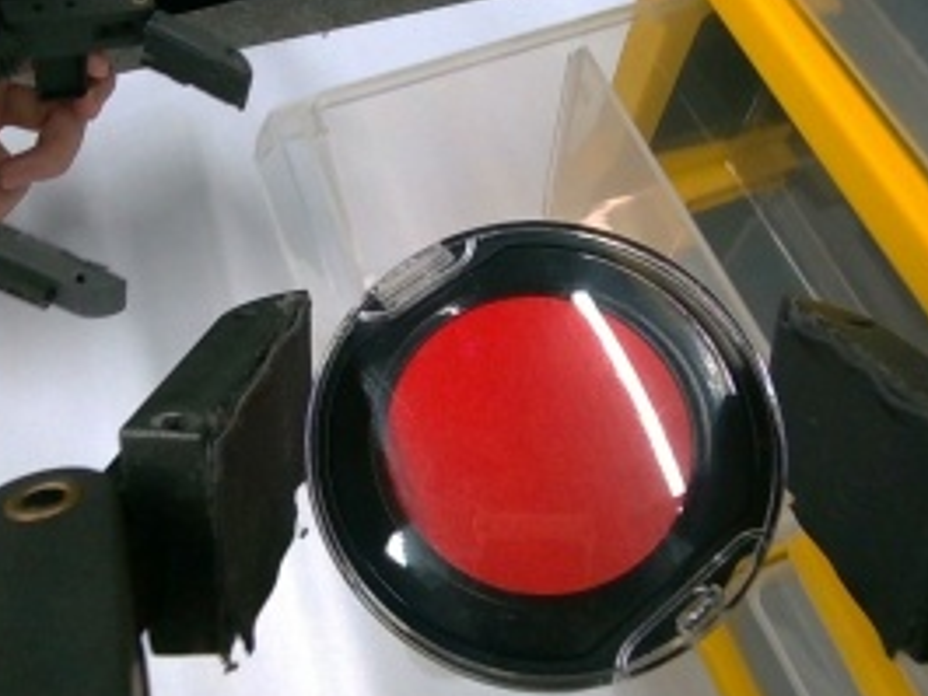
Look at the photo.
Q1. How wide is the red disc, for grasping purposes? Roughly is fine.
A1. 32 millimeters

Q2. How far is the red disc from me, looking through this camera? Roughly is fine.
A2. 83 millimeters

